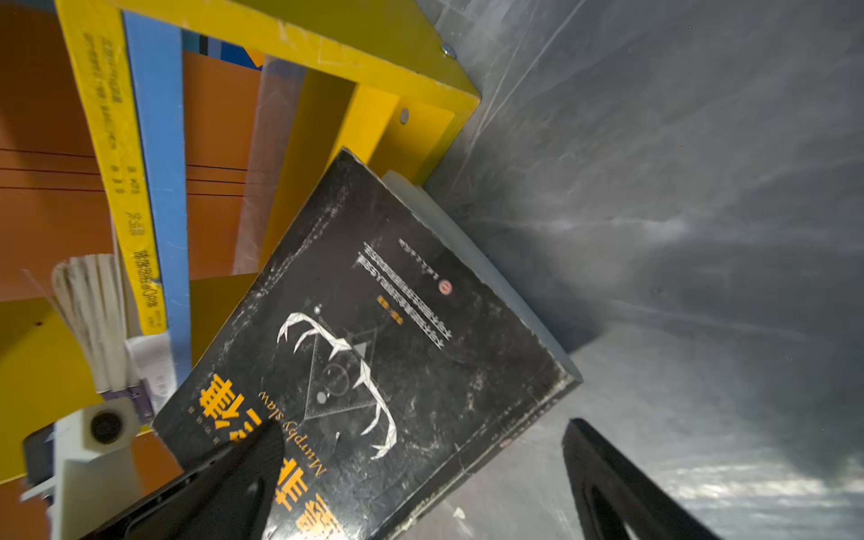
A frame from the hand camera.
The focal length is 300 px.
The correct sideways move for the gripper to avoid the black book is to the right.
Moving the black book over to the yellow label requires a horizontal shift in the frame to the left.
Vertical direction in the photo, the black book to the yellow label: up.
toward the black book, the camera-relative depth direction for the yellow label: farther
